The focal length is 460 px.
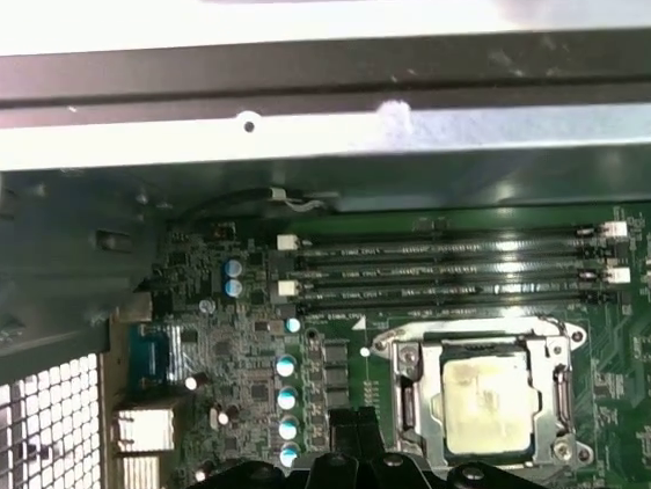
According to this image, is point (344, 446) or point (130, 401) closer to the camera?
point (344, 446)

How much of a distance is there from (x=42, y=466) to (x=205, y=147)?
13.3 centimetres

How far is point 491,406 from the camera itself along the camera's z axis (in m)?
0.208

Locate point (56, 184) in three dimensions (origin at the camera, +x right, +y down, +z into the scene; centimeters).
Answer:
(-6.4, -1.4, 10.9)

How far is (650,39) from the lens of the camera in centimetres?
7.2

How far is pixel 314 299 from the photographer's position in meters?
0.216

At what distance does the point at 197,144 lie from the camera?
0.240ft

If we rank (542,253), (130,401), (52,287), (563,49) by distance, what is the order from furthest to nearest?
(542,253) > (130,401) > (52,287) > (563,49)

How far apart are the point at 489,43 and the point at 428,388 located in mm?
170

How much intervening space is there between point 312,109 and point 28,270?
79 millimetres

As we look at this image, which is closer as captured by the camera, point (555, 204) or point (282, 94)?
point (282, 94)

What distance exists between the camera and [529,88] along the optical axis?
72 millimetres

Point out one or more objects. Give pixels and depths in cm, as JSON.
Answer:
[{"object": "cpu cover", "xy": [468, 340], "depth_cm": 21.3}]

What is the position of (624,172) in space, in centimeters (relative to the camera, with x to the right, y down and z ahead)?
(10.0, -2.4, 15.2)

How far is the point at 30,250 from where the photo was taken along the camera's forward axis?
0.104m

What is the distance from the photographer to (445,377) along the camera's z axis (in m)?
0.209

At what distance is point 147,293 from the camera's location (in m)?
0.195
